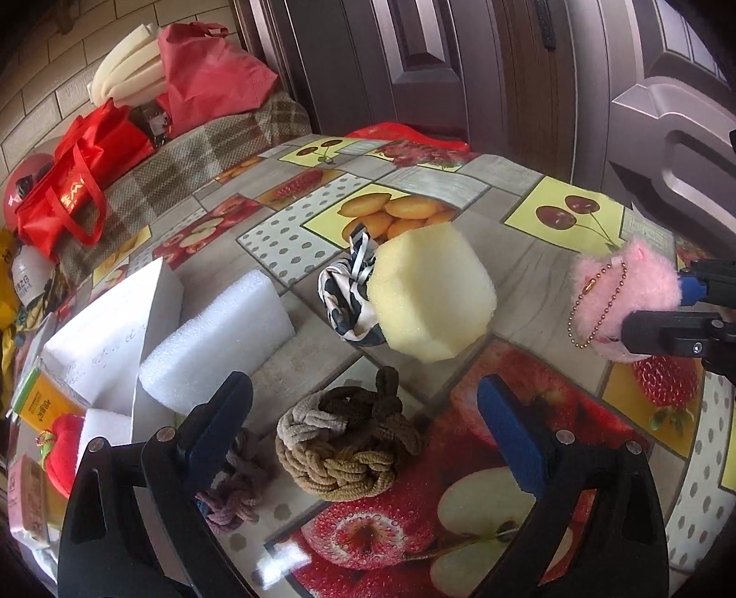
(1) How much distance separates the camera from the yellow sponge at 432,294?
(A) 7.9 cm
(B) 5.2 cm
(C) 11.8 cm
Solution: (C) 11.8 cm
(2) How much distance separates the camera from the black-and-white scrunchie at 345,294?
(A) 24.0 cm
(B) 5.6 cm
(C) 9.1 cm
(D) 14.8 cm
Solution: (D) 14.8 cm
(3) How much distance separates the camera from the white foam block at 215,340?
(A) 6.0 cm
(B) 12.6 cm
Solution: (B) 12.6 cm
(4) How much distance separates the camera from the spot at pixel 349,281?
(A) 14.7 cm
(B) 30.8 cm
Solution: (A) 14.7 cm
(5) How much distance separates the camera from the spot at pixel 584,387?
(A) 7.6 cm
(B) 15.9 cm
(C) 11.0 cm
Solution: (C) 11.0 cm
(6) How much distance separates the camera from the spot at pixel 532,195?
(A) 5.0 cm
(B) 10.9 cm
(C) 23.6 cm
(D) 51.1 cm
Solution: (C) 23.6 cm
